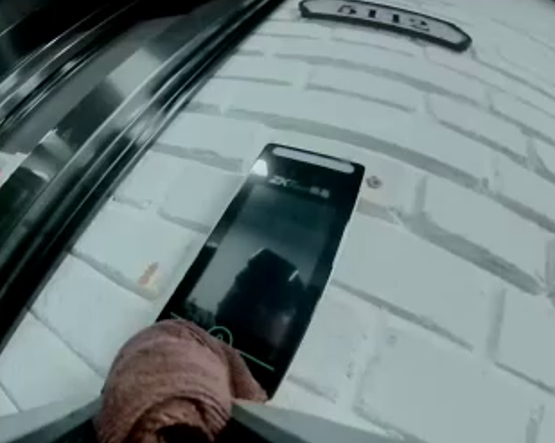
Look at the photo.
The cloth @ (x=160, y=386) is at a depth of 7cm.
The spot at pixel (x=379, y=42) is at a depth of 36cm.
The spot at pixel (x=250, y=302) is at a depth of 14cm.
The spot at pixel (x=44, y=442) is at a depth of 4cm.
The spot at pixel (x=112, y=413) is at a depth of 6cm.
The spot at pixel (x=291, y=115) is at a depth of 27cm.
